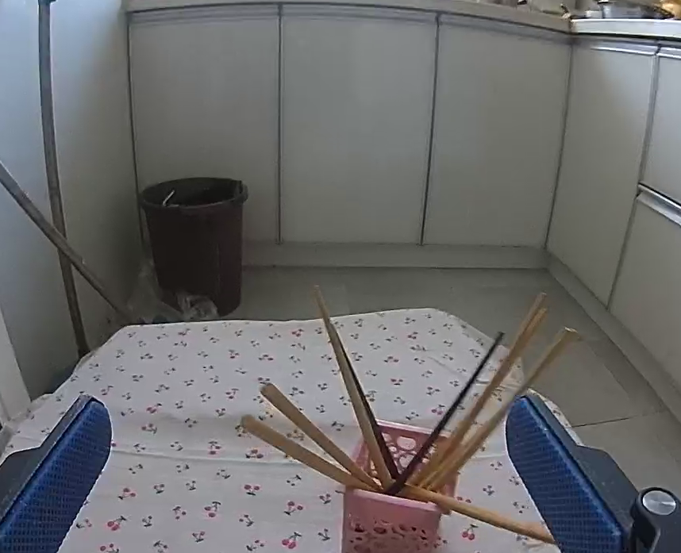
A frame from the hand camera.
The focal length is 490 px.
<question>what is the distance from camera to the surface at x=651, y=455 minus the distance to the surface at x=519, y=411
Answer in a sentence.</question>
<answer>The surface at x=651, y=455 is more remote from the camera than the surface at x=519, y=411 by 656 mm.</answer>
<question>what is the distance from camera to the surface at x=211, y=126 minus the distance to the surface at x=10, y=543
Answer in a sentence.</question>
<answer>The surface at x=211, y=126 is more remote from the camera than the surface at x=10, y=543 by 1146 mm.</answer>
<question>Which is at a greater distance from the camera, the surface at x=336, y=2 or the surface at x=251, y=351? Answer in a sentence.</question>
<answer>As for the surface at x=336, y=2 and the surface at x=251, y=351, the farther away is the surface at x=336, y=2.</answer>
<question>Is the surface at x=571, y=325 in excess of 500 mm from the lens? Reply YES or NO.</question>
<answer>YES</answer>
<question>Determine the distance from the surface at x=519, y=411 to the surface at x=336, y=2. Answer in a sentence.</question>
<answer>The distance of the surface at x=519, y=411 from the surface at x=336, y=2 is about 1213 mm.</answer>
